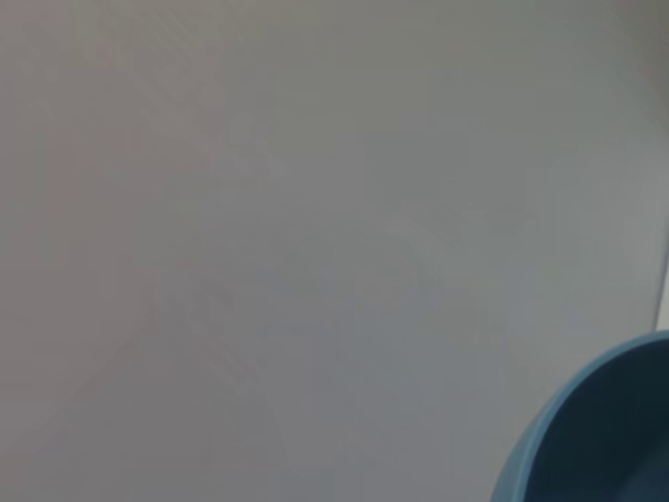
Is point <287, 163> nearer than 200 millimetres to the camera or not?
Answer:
No.
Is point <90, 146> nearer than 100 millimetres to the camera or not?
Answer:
No.
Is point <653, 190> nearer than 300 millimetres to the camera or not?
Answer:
No.
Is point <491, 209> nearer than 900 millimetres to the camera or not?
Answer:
Yes.
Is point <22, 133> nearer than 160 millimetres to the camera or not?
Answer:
No.
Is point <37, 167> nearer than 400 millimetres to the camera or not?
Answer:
Yes.
